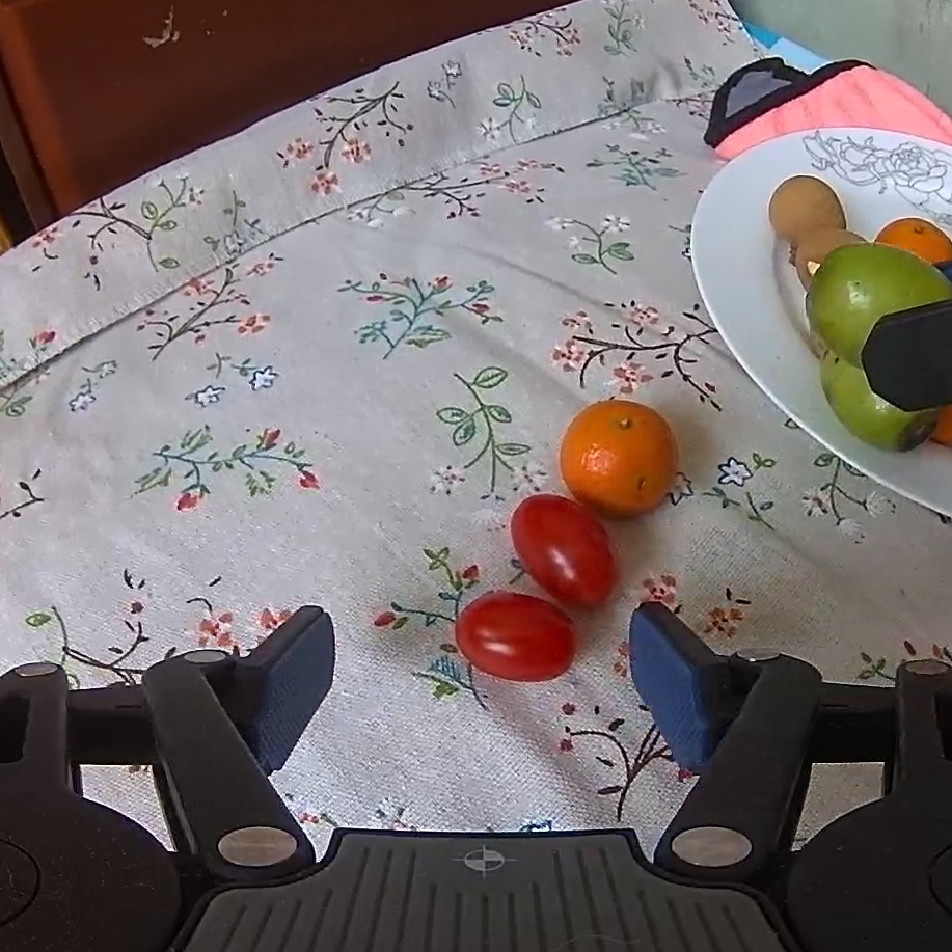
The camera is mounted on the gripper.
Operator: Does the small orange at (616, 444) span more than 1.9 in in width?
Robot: nope
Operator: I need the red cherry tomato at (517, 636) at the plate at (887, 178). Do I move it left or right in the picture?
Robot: right
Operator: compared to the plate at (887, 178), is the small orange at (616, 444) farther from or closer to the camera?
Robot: closer
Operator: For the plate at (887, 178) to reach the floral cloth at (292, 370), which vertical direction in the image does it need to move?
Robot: down
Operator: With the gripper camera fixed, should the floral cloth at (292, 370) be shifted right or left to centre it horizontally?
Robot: right
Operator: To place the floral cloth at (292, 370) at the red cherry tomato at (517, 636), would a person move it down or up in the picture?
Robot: down
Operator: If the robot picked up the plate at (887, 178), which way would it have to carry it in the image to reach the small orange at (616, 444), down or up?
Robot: down
